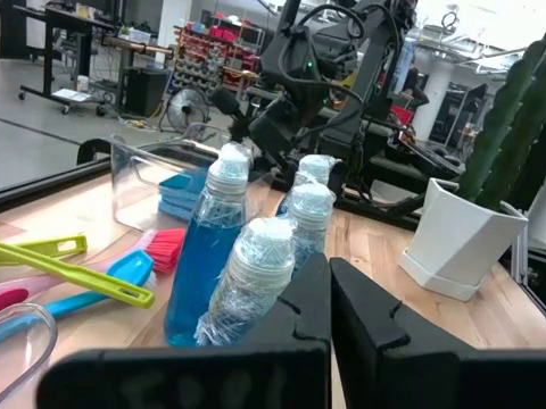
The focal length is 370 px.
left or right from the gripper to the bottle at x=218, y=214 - left
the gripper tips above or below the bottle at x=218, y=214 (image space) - below
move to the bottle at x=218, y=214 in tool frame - left by 7.3 cm, then down by 4.7 cm, then forward by 17.0 cm
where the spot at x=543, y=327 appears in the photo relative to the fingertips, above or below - below
